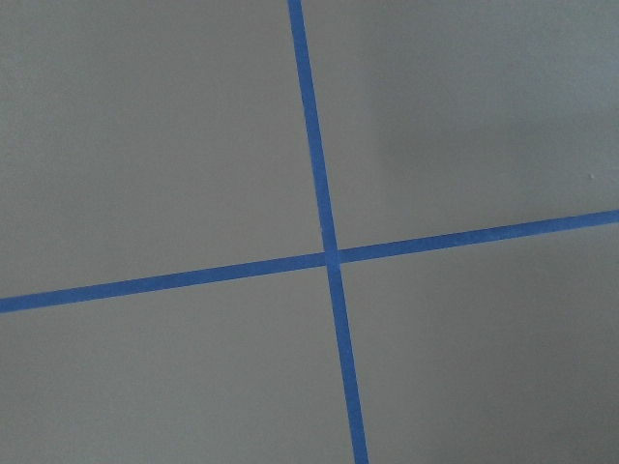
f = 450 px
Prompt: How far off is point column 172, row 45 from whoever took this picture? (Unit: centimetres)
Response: 32.9 centimetres

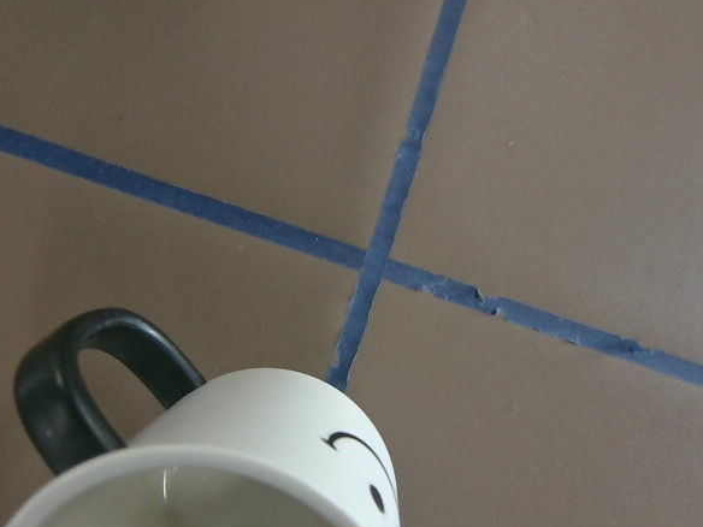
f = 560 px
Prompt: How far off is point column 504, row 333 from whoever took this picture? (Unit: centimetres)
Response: 24.8 centimetres

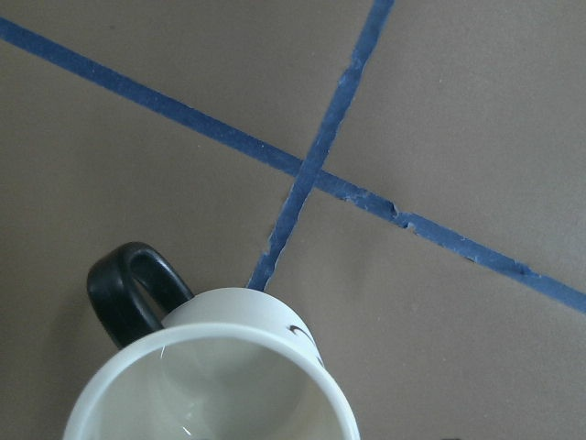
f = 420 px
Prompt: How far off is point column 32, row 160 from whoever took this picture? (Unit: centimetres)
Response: 21.2 centimetres

